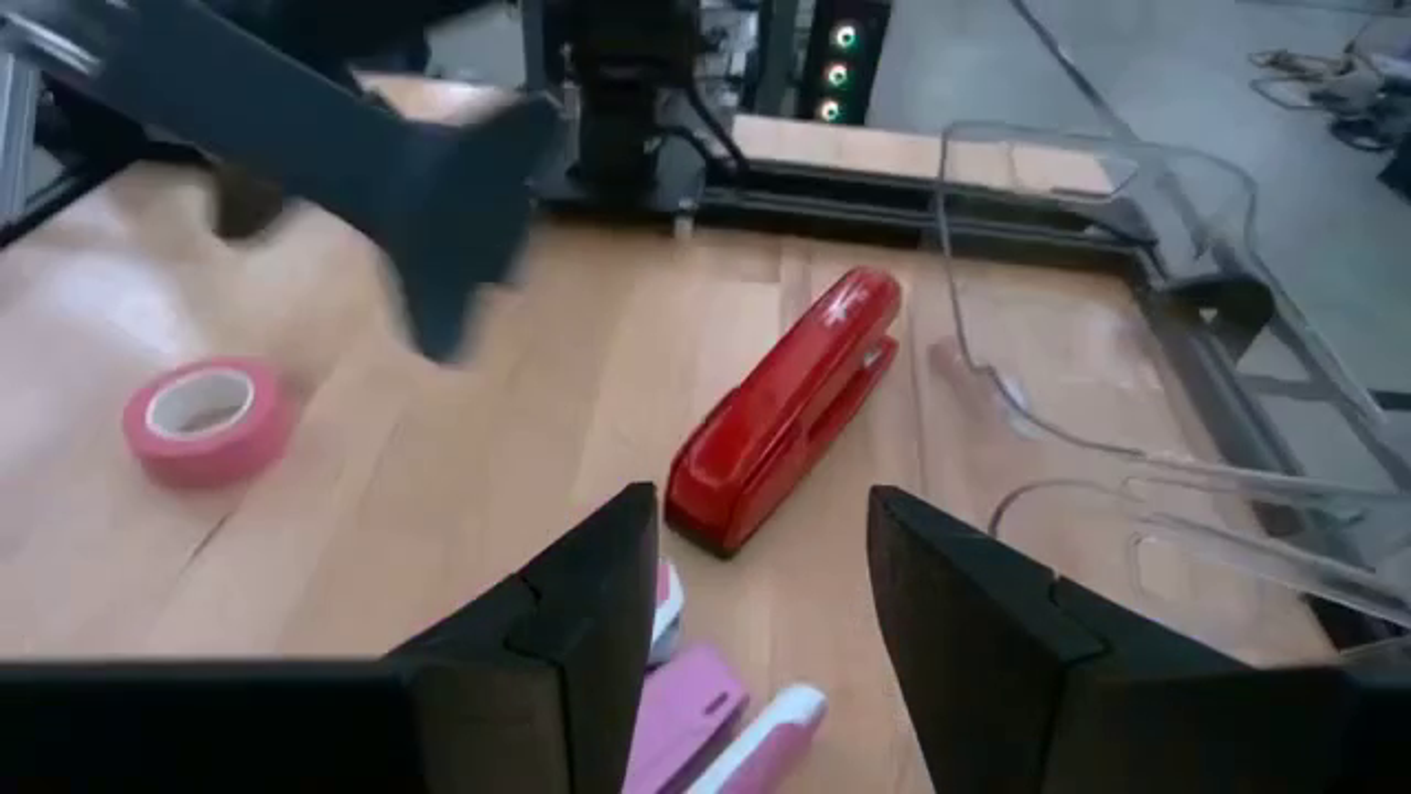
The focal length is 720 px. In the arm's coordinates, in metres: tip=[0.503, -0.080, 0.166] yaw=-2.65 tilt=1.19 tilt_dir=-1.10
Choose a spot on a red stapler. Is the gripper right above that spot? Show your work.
Red stapler: at (757, 444)
Where the gripper would land: below the image
Error right in the image ≈ 0.021 m
Error up in the image ≈ 0.137 m
Image right, in the arm's axes = (cos(yaw), sin(yaw)) = (cos(-2.65), sin(-2.65)) = (-0.882, -0.472)
Image up, in the arm's axes = (-sin(yaw), cos(yaw)) = (0.472, -0.882)
Move = error right × image right + error up × image up = 0.021 × (-0.882, -0.472) + 0.137 × (0.472, -0.882) = (0.046, -0.131) m
Goal = tip + move = (0.503, -0.080) + (0.046, -0.131) = (0.549, -0.211) m
Distance to move = √(0.046² + (-0.131)²) = 0.139 m
Lined up (within 0.02 m)? 0.139 ≥ 0.02, so no
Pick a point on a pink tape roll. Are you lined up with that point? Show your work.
Pink tape roll: at (208, 417)
Where the gripper would land: below the image
Error right in the image ≈ -0.237 m
Error up in the image ≈ 0.174 m
Image right, in the arm's axes = (cos(yaw), sin(yaw)) = (cos(-2.65), sin(-2.65)) = (-0.882, -0.472)
Image up, in the arm's axes = (-sin(yaw), cos(yaw)) = (0.472, -0.882)
Move = error right × image right + error up × image up = -0.237 × (-0.882, -0.472) + 0.174 × (0.472, -0.882) = (0.291, -0.042) m
Goal = tip + move = (0.503, -0.080) + (0.291, -0.042) = (0.794, -0.122) m
Distance to move = √(0.291² + (-0.042)²) = 0.294 m
Lined up (within 0.02 m)? 0.294 ≥ 0.02, so no
